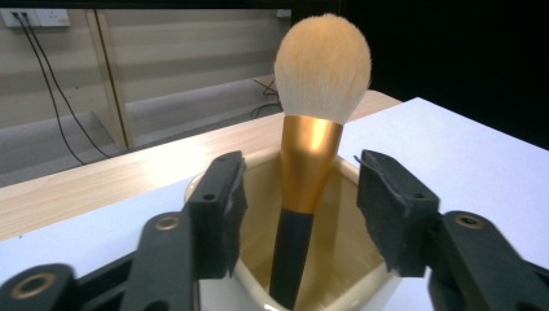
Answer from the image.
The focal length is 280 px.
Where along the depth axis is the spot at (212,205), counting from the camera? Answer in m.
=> I'd say 0.07 metres.
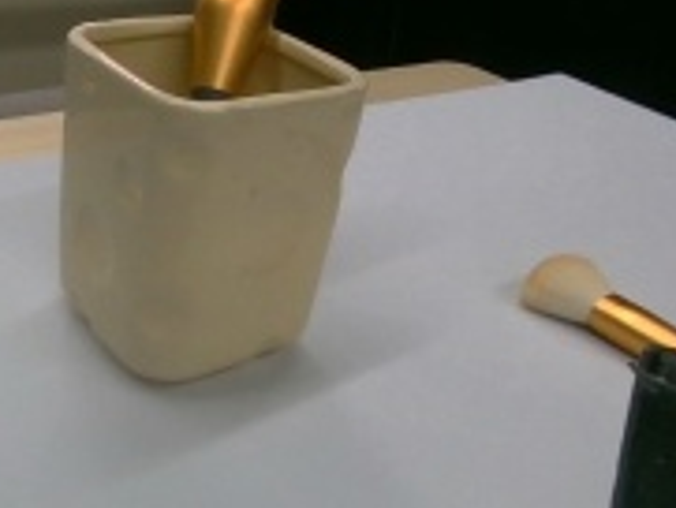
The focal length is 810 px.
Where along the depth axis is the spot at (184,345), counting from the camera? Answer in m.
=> I'd say 0.27 metres.
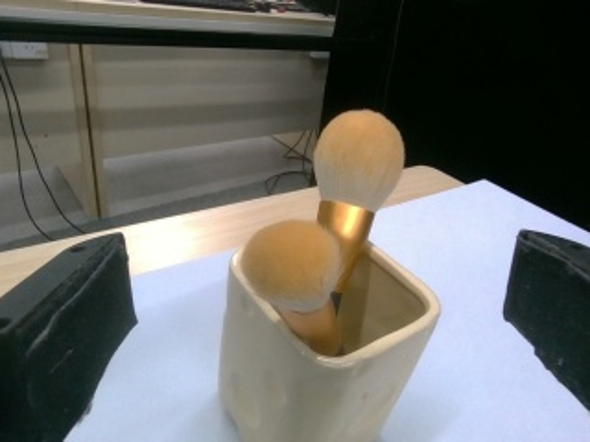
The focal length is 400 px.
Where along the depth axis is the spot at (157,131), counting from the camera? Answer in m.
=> I'd say 1.43 metres.
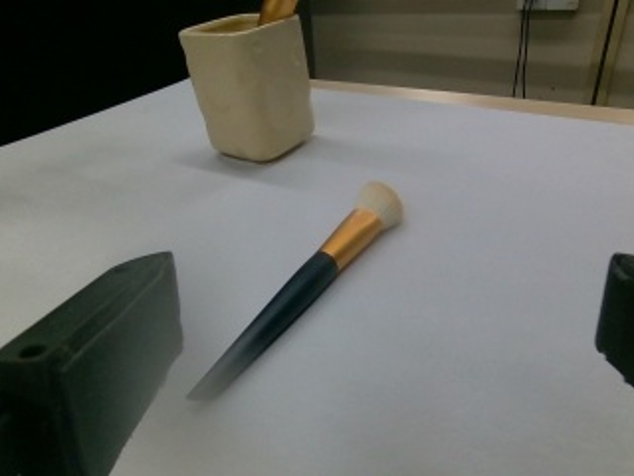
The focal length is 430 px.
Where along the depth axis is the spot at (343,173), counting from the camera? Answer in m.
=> I'd say 0.35 metres.
